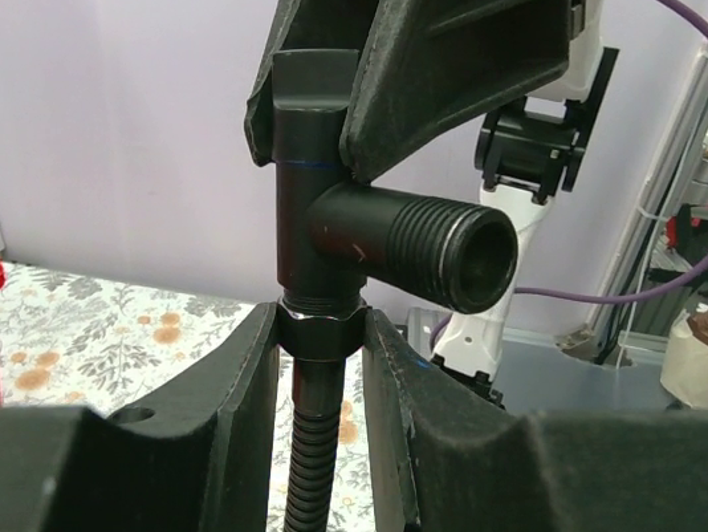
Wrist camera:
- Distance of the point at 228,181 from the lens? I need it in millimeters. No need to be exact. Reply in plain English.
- About 802 mm.
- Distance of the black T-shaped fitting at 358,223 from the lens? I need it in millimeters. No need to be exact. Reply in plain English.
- About 108 mm.
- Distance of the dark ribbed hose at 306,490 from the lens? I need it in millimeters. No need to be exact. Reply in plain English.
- About 152 mm.
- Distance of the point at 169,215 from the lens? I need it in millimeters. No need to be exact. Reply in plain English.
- About 841 mm.
